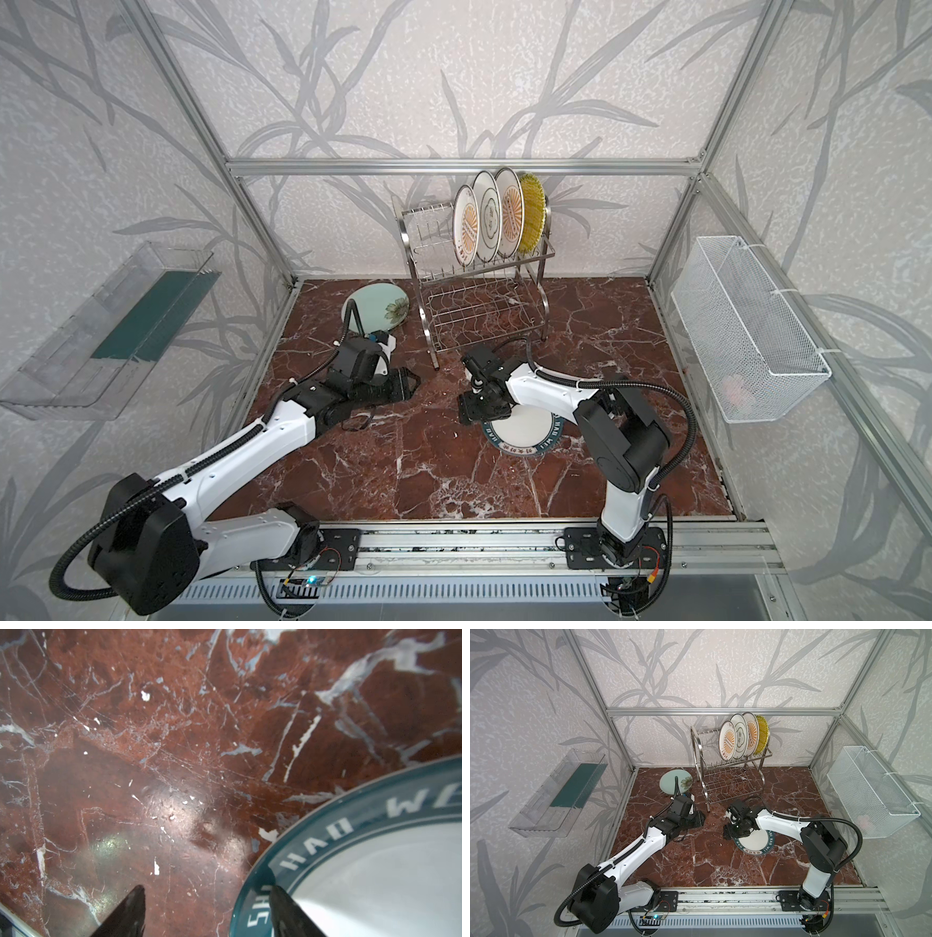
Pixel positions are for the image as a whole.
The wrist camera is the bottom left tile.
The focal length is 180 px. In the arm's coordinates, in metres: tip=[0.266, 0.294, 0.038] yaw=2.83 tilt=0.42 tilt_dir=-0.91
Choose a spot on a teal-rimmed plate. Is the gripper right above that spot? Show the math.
Teal-rimmed plate: pixel (372, 879)
Going straight down, the gripper lands at: (217, 862)
Error right in the image ≈ 0.079 m
Error up in the image ≈ 0.012 m, after correcting for the viewing angle (in raw pixels, the point is below the landing spot)
Image right, in the arm's axes = (cos(yaw), sin(yaw)) = (cos(2.83), sin(2.83)) = (-0.952, 0.307)
Image up, in the arm's axes = (-sin(yaw), cos(yaw)) = (-0.307, -0.952)
Move = error right × image right + error up × image up = 0.079 × (-0.952, 0.307) + 0.012 × (-0.307, -0.952) = (-0.079, 0.013) m
Goal = tip + move = (0.266, 0.294) + (-0.079, 0.013) = (0.187, 0.307) m
Distance to move = √((-0.079)² + 0.013²) = 0.080 m
Lined up (within 0.02 m)? 0.080 ≥ 0.02, so no
